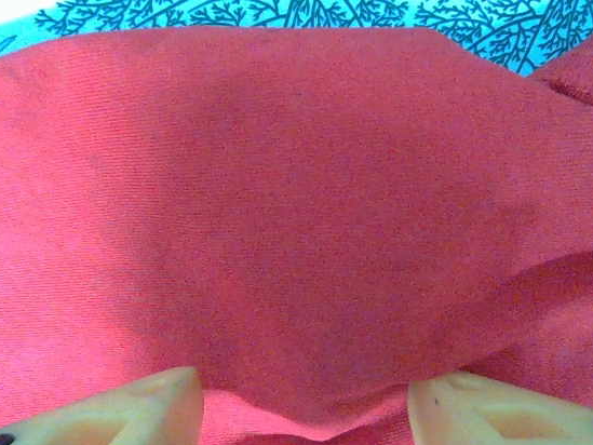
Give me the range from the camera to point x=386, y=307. ~86 mm
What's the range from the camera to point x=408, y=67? ~81 mm
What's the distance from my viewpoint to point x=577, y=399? ~90 mm
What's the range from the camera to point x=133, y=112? ~85 mm
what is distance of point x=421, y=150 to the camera ~81 mm
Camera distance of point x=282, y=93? ~83 mm
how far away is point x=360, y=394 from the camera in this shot ~90 mm
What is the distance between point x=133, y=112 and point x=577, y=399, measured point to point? ~112 mm
